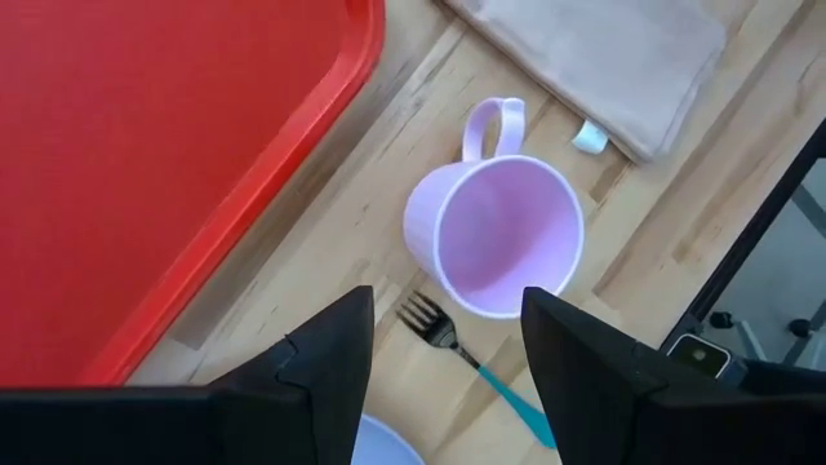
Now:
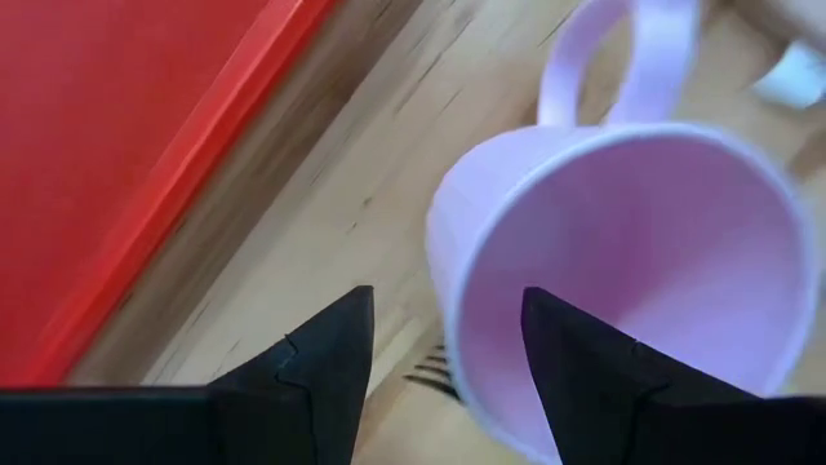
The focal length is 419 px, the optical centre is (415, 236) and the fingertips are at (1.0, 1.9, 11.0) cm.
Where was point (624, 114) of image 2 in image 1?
[501, 154]
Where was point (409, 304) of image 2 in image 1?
[391, 274]
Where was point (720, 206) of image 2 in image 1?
[546, 196]
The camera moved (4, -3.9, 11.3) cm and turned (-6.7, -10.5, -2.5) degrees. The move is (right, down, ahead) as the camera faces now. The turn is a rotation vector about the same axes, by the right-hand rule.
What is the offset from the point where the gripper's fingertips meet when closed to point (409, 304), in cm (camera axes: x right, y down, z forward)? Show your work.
Match in image 1: (391, 274)
Lens distortion: small
With the camera's turn undone = (391, 274) rotated by (6.7, 10.5, 2.5) degrees = (468, 225)
Shift in y = 225 - 304 = -79 px
Pixels from centre = 225 - 236 = -11 px
Depth = (focal length · move down - pixels from centre · move ahead) / shift = (419 · (-3.9) - (-11) · 11.3) / (-79) = (-1634.1 - (-124.3)) / (-79) = -1509.8 / (-79) = 19.1 cm
Right of the camera = (x - centre x) · depth / focal length = (409 - 415) · 19.1 / 419 = -0.3 cm
Down from the camera = (y - centre y) · depth / focal length = (304 - 236) · 19.1 / 419 = 3.1 cm
From the fingertips = (right, down, depth) - fingertips = (-0.3, 3.1, 19.1) - (1.0, 1.9, 11.0) = (-1.3, 1.2, 8.1) cm
Is that point where the fingertips would close? no
